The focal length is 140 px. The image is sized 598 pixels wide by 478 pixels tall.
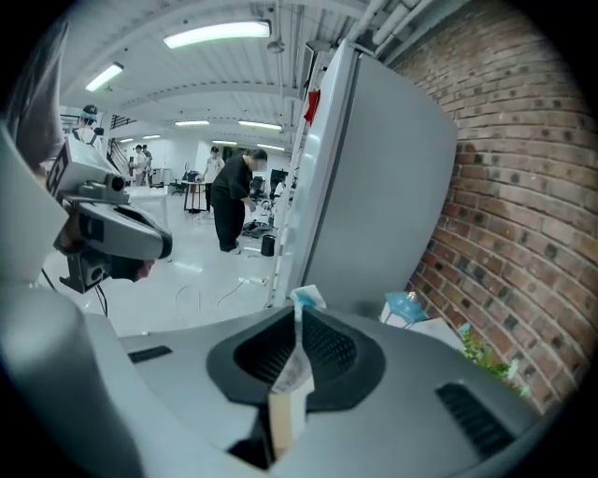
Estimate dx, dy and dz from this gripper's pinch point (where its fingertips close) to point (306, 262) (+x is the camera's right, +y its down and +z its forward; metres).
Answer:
(0.036, 0.024, 0.331)

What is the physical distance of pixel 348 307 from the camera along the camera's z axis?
539 mm

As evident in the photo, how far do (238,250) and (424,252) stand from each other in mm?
2087

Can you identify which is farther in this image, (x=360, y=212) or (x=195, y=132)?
(x=195, y=132)

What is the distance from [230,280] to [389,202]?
154.0 centimetres

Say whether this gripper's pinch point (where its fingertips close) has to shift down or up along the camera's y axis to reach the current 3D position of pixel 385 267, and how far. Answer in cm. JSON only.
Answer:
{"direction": "down", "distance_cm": 5.7}

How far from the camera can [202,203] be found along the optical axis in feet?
10.65

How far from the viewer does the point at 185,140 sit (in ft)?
10.69

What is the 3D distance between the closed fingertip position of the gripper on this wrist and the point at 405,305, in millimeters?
210

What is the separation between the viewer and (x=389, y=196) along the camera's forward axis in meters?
0.38

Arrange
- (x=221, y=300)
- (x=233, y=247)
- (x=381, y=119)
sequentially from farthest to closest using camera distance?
(x=233, y=247), (x=221, y=300), (x=381, y=119)

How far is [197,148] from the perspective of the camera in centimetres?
347.9

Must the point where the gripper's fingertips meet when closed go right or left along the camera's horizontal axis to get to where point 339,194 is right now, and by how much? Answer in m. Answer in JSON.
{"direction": "right", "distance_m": 0.121}

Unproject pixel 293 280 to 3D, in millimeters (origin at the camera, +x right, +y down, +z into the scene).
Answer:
(-12, 138, 450)

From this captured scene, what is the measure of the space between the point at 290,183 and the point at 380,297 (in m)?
0.78

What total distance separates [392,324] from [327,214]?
298 mm

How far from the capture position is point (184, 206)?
321.2 centimetres

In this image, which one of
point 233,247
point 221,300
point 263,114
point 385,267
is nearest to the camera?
point 385,267

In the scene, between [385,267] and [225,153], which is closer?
[385,267]

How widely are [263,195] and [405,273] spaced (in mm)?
4487

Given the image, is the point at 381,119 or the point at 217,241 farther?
the point at 217,241

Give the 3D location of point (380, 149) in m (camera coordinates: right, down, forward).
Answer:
(0.231, -0.247, 0.322)

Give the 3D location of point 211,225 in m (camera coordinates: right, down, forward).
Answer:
(-1.794, -0.270, 2.682)

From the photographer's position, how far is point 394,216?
401 millimetres

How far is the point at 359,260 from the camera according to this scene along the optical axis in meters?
0.45

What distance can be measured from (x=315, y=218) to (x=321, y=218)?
20 millimetres

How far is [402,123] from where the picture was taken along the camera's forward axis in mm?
290
